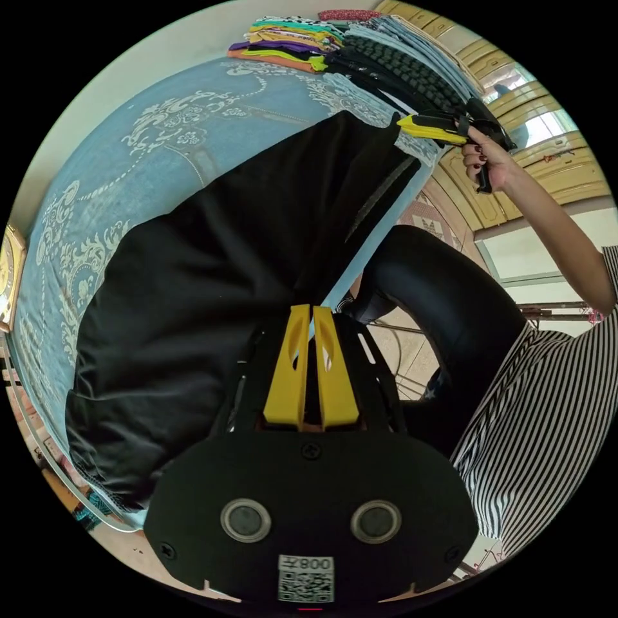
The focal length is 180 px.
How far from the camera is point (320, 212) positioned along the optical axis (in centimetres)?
18.7

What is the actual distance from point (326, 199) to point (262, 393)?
209 mm

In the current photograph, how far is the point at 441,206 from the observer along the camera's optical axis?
0.87 meters

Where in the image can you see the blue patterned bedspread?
[128,174]

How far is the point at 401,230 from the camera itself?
0.812 feet

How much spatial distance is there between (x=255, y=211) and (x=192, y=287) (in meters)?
0.10

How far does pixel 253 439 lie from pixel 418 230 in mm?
321

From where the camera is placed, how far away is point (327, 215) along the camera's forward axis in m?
0.19

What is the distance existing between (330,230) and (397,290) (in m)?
0.15

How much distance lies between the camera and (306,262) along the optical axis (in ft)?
0.59

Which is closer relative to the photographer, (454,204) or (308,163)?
(308,163)

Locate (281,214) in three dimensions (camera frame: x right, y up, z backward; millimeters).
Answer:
(-33, 108, -177)

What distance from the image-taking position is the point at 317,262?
178mm

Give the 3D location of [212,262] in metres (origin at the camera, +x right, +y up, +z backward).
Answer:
(-0.100, 0.051, -0.161)

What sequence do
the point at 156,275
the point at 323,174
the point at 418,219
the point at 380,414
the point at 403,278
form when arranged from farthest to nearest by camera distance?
the point at 418,219 > the point at 403,278 > the point at 323,174 > the point at 156,275 > the point at 380,414

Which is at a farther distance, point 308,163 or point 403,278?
point 403,278

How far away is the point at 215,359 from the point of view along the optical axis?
16.5cm

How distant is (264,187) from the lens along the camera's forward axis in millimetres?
174
